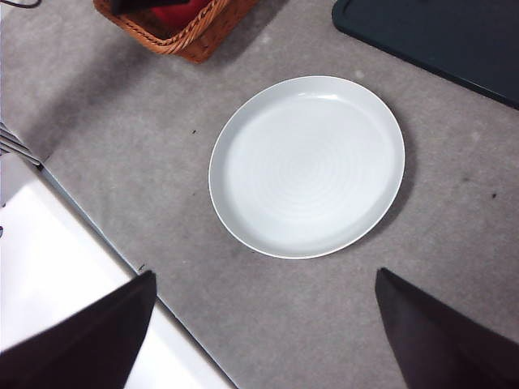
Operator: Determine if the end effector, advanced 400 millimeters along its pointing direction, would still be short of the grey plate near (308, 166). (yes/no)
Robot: No.
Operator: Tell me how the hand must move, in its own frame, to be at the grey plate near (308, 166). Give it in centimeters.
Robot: 4.1 centimeters right / 3.1 centimeters down / 23.5 centimeters forward.
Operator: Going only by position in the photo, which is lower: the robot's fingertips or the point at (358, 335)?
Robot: The point at (358, 335).
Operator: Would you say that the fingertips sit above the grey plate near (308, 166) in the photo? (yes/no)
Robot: No.
